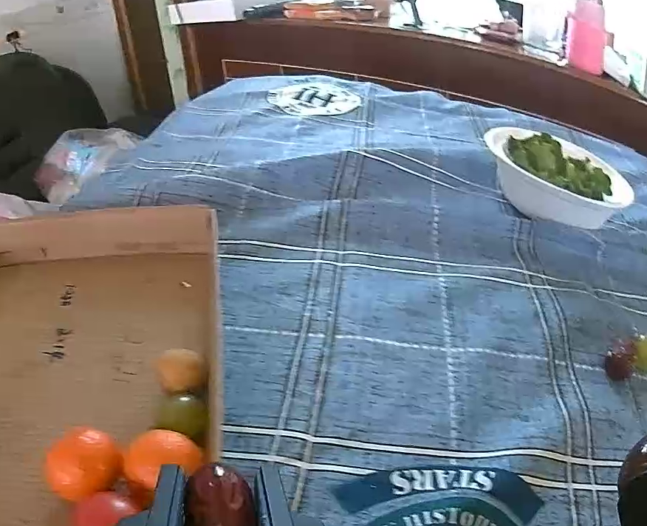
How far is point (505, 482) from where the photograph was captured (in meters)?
0.185

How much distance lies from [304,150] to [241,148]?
65 millimetres

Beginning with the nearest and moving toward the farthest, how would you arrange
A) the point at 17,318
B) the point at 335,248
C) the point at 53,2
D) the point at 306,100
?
the point at 17,318
the point at 335,248
the point at 306,100
the point at 53,2

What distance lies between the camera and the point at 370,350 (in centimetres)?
25.0

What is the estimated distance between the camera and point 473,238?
0.345 metres

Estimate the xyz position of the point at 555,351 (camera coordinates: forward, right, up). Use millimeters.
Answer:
(258, 148, -46)

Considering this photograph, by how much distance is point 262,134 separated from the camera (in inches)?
19.63

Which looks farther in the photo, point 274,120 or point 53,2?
point 53,2

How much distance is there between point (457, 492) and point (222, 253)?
22.0 cm

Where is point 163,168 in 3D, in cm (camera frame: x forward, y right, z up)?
(42.5, -15.2, 9.7)

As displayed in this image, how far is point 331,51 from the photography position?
90.1 cm

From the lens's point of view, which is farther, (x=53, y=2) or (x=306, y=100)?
(x=53, y=2)

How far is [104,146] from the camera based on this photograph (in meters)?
0.859

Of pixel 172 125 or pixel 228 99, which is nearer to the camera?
pixel 172 125

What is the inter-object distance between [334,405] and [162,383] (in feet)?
0.281

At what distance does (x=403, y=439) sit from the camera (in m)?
0.204

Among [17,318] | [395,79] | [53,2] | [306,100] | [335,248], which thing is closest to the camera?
[17,318]

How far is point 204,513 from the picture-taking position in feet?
0.295

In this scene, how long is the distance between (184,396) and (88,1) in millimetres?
1572

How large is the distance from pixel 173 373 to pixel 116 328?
0.069 meters

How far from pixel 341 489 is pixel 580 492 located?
0.126m

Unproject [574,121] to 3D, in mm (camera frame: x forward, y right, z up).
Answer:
(745, 485, 287)

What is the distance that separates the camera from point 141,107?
1346 millimetres
